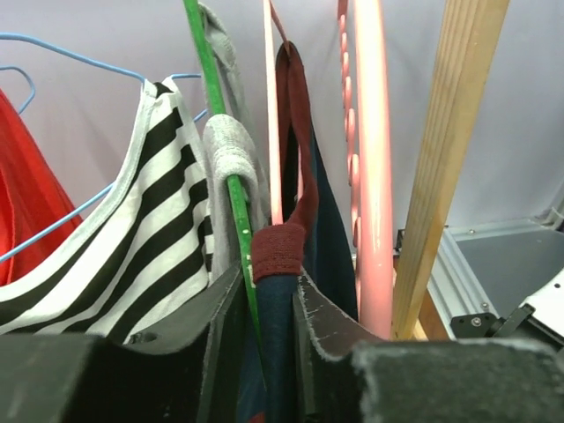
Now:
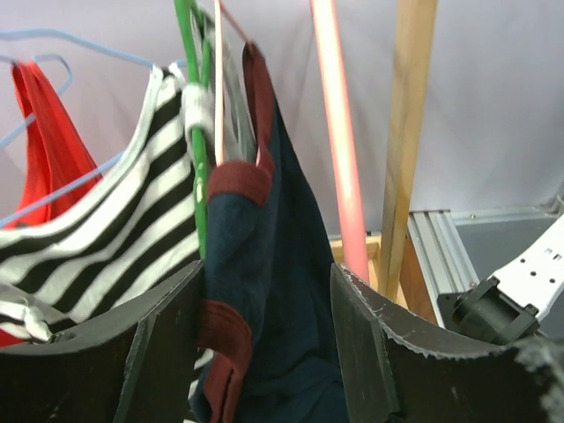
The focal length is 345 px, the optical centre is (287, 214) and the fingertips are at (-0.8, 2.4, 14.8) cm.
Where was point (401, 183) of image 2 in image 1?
[437, 210]
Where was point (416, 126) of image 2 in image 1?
[462, 148]
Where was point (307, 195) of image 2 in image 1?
[337, 224]
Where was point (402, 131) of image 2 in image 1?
[445, 155]
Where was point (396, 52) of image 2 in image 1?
[440, 63]
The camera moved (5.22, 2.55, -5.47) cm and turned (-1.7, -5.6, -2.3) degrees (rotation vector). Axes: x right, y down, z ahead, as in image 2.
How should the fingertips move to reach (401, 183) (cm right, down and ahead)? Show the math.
Same point in image 1: (437, 210)
Lens distortion: small
Corrected for the turn = (437, 210) rotated by (1.7, 5.6, 2.3) degrees = (479, 206)
Shift in x = 479 - 401 = 78 px
Pixels from centre = 479 - 287 = 192 px
Depth = (focal length * move right - pixels from centre * move ahead) / shift = (345 * 5.22 - 192 * (-5.47)) / 78 = (1800.9 - (-1050.24)) / 78 = 2851.14 / 78 = 36.6 cm
Right of the camera = (x - centre x) * depth / focal length = (401 - 287) * 36.6 / 345 = 12.1 cm
Down from the camera = (y - centre y) * depth / focal length = (183 - 214) * 36.6 / 345 = -3.3 cm
Offset = (right, down, depth) - fingertips = (12.1, -3.3, 36.6) - (-0.8, 2.4, 14.8) = (12.9, -5.7, 21.8) cm
Between the fingers? no
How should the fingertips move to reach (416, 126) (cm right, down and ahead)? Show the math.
Same point in image 1: (462, 148)
Lens distortion: small
Corrected for the turn = (462, 148) rotated by (1.7, 5.6, 2.3) degrees = (511, 141)
Shift in x = 511 - 416 = 95 px
Pixels from centre = 511 - 287 = 224 px
Depth = (focal length * move right - pixels from centre * move ahead) / shift = (345 * 5.22 - 224 * (-5.47)) / 95 = (1800.9 - (-1225.28)) / 95 = 3026.18 / 95 = 31.9 cm
Right of the camera = (x - centre x) * depth / focal length = (416 - 287) * 31.9 / 345 = 11.9 cm
Down from the camera = (y - centre y) * depth / focal length = (126 - 214) * 31.9 / 345 = -8.1 cm
Offset = (right, down, depth) - fingertips = (11.9, -8.1, 31.9) - (-0.8, 2.4, 14.8) = (12.7, -10.5, 17.1) cm
Between the fingers? no
